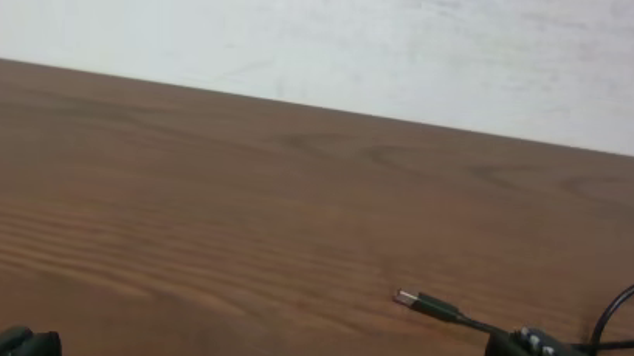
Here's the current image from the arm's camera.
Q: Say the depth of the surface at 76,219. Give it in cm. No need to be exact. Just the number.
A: 37
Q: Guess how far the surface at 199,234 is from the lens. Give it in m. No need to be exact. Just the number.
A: 0.38
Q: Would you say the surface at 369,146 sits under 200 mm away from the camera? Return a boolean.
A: false
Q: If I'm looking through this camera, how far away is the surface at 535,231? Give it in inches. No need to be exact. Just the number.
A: 18
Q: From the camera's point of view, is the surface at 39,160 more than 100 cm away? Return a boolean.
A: false
